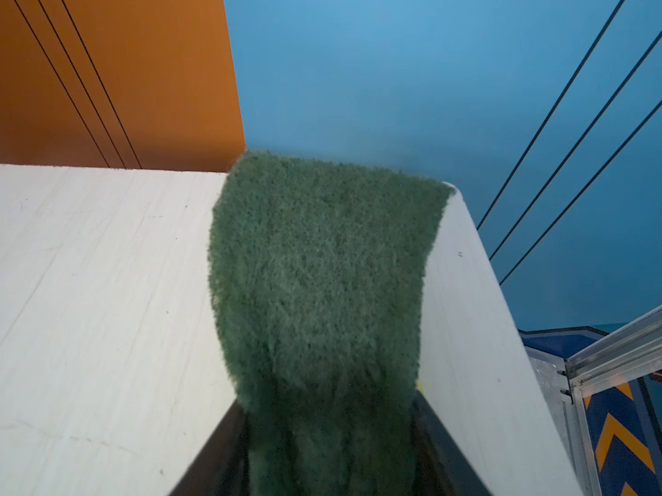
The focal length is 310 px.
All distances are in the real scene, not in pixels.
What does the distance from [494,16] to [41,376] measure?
1.145 ft

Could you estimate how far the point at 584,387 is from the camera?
521 mm

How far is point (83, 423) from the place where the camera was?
123 millimetres

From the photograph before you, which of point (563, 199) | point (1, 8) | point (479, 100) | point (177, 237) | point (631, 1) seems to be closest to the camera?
point (177, 237)

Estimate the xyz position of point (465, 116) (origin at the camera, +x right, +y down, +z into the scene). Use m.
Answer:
(0.133, -0.123, 0.297)

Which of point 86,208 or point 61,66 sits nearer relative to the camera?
point 86,208

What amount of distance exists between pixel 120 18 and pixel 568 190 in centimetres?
51.7

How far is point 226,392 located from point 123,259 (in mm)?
89

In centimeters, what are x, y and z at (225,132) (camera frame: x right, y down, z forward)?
(-14.0, -14.5, 40.5)

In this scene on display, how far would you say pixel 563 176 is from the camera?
12.38 inches

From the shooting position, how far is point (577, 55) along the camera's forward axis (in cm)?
23.8

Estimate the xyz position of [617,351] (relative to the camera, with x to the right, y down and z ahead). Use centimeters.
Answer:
(42.0, 14.0, 45.3)

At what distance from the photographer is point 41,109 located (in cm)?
47.5

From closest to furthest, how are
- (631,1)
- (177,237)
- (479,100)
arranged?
(177,237), (631,1), (479,100)

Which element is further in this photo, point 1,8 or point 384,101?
point 1,8

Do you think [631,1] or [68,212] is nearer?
[68,212]

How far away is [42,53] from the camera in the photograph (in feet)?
1.296

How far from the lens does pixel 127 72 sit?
1.246 ft

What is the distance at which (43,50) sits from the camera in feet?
1.290

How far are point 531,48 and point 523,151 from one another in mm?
95

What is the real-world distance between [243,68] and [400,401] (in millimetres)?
350

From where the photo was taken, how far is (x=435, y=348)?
149 mm
